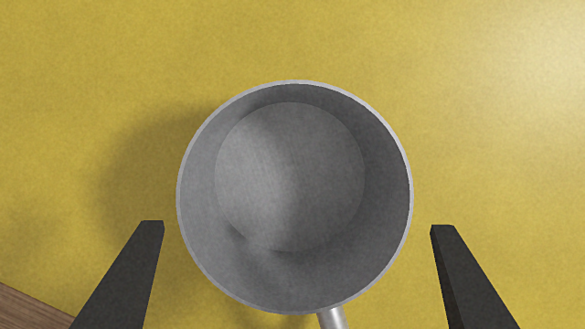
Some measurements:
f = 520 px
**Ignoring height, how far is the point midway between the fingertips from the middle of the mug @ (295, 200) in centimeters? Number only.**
0.4

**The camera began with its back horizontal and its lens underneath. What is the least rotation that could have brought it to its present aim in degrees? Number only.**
6

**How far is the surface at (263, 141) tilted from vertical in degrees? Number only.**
90

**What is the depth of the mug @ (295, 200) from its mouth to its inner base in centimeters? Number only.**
5.8

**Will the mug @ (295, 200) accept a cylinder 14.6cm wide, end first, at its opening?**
no

